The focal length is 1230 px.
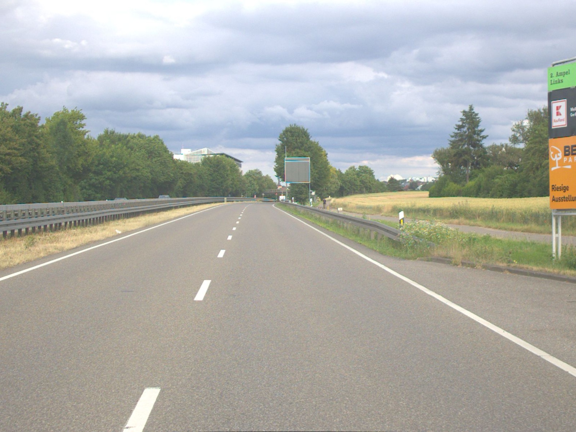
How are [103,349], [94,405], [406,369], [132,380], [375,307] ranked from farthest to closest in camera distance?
[375,307] > [103,349] > [406,369] > [132,380] > [94,405]

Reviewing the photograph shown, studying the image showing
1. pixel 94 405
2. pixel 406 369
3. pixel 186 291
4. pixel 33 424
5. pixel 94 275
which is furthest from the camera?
pixel 94 275

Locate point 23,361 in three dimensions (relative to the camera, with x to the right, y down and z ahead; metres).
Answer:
(-2.42, 1.33, 11.27)

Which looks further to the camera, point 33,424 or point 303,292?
point 303,292

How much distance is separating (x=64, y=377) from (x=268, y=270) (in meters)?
14.3

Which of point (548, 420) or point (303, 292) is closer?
point (548, 420)

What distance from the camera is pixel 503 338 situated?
13407 mm

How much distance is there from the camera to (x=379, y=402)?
918cm

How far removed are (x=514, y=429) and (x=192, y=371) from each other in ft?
11.9

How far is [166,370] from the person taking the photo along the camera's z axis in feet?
35.7

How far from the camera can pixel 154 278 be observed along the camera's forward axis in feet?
71.6

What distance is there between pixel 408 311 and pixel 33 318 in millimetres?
4919

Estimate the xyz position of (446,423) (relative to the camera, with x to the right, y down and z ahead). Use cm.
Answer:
(108, 140, 837)

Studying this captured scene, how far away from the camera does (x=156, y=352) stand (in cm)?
1200

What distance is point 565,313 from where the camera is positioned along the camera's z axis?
15.9 meters

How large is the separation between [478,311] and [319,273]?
8.00 m

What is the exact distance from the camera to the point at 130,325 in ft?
47.6

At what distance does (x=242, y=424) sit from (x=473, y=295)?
1096 centimetres

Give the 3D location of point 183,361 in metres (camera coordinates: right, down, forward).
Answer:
(-0.97, 1.33, 11.41)

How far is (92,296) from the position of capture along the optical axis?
1823 centimetres

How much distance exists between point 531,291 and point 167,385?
34.2 ft

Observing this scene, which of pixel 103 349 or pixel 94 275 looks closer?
pixel 103 349

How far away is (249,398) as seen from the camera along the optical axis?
9.38 metres
